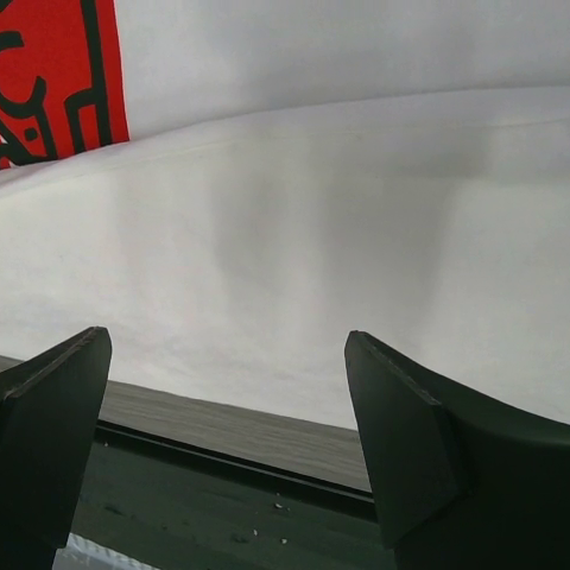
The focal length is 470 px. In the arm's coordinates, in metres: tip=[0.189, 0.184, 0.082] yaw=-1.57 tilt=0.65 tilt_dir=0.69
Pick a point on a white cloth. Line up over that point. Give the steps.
White cloth: pixel (436, 225)
Going straight down, the gripper lands at: (294, 272)
Error right in the picture ≈ 0.054 m
Error up in the picture ≈ 0.028 m
Picture right, in the arm's axes = (cos(yaw), sin(yaw)) = (cos(-1.57), sin(-1.57)) = (0.001, -1.000)
Picture up, in the arm's axes = (-sin(yaw), cos(yaw)) = (1.000, 0.001)
Move = error right · picture right + error up · picture up = 0.054 · (0.001, -1.000) + 0.028 · (1.000, 0.001) = (0.028, -0.054) m
New position = tip + move = (0.189, 0.184) + (0.028, -0.054) = (0.217, 0.130) m
Length of the move = √(0.028² + (-0.054)²) = 0.061 m
Lined up before the move (within 0.02 m)? 0.061 ≥ 0.02, so no
